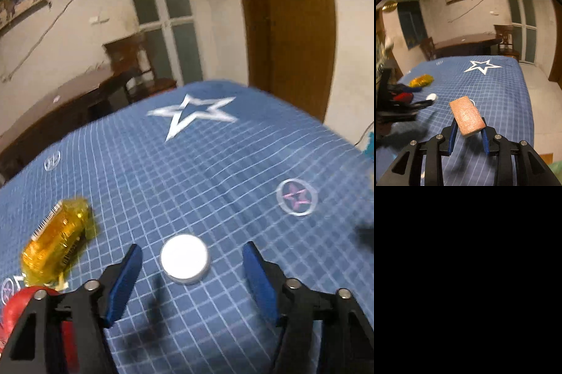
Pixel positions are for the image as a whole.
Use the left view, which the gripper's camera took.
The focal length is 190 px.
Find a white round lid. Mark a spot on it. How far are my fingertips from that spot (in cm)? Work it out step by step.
Where the fingertips would meet: at (193, 250), depth: about 13.1 cm
White round lid: at (185, 257), depth: about 13.8 cm
Forward = object depth - fingertip depth = 13.8 - 13.1 = 0.7 cm
Right of the fingertips: about -0.5 cm
Down from the fingertips: about 0.8 cm
Distance = sqrt(forward^2 + right^2 + down^2) = sqrt(0.7^2 + (-0.5)^2 + 0.8^2) = 1.2 cm
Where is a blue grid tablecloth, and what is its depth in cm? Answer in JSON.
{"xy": [222, 169], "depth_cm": 20.0}
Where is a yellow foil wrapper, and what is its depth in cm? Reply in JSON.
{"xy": [58, 237], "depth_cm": 14.5}
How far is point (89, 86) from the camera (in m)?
0.649
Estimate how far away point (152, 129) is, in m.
0.275
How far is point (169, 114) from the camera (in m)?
0.293
